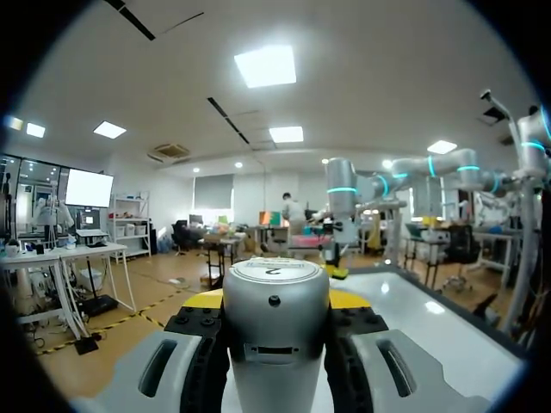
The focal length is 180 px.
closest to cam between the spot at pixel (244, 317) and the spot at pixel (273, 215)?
The spot at pixel (244, 317), by the look of it.

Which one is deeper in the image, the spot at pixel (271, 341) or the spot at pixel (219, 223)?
The spot at pixel (219, 223) is the more distant one.

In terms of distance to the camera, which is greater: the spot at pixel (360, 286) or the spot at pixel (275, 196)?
That would be the spot at pixel (275, 196).

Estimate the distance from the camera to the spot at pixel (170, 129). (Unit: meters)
I'd estimate 2.62 m.

